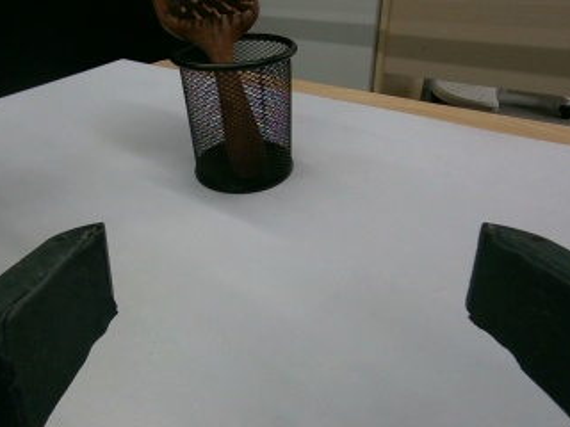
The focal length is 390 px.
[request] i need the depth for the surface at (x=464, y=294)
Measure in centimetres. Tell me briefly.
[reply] Close to 21.5 cm.
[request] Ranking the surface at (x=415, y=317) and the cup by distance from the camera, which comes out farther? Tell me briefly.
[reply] It would be the cup.
